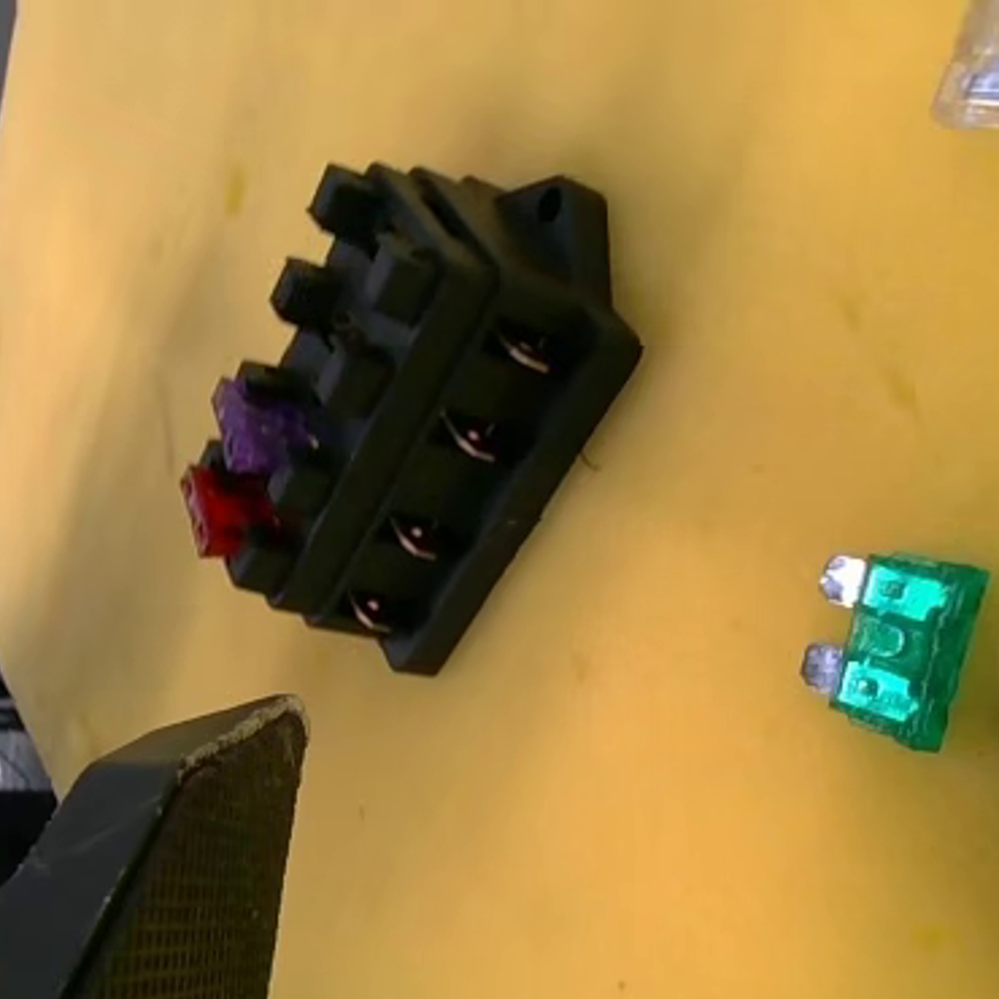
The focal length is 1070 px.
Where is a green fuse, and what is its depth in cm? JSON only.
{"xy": [900, 652], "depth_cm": 10.2}
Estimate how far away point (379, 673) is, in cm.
18.4
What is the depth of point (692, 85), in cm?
13.8
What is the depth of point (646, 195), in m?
0.144
